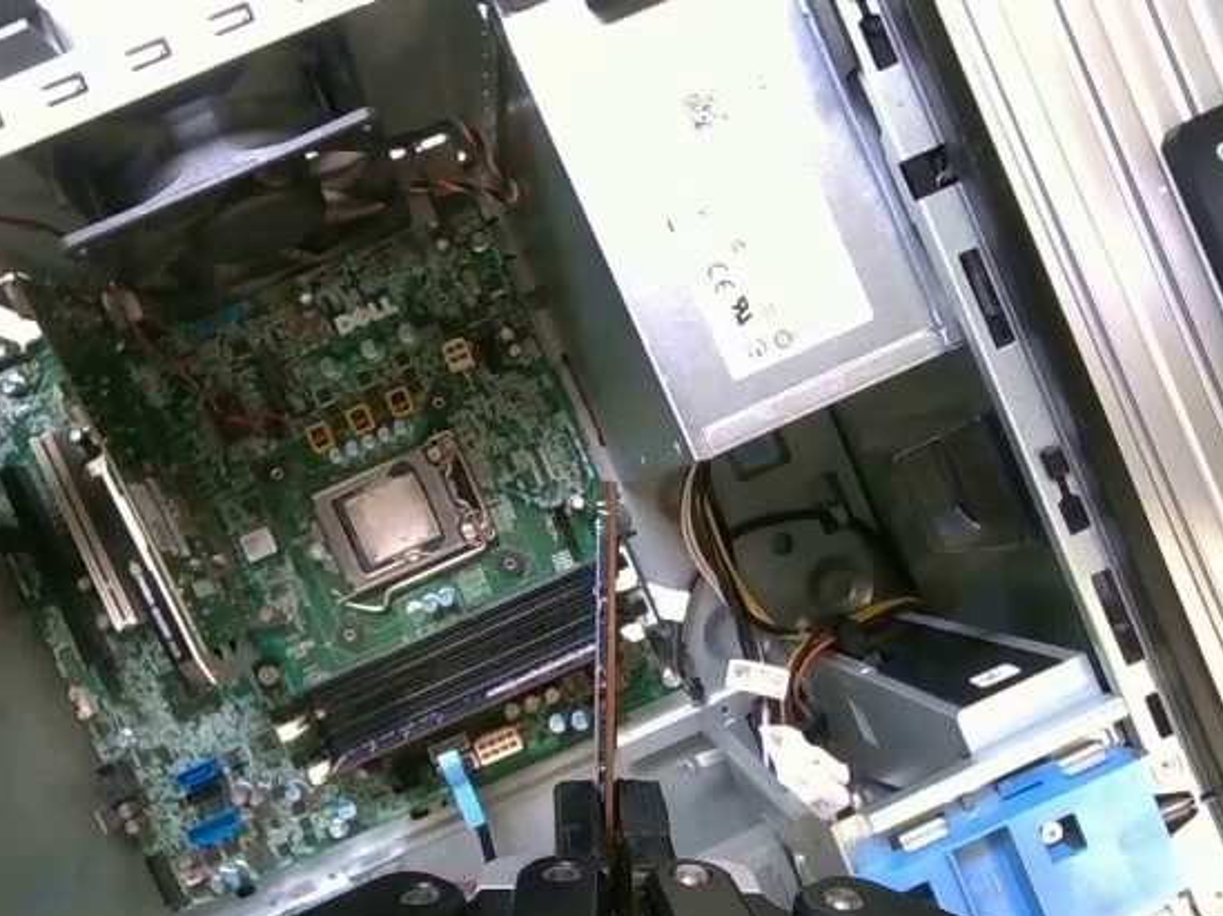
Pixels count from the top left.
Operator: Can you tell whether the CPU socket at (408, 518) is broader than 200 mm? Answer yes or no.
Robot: no
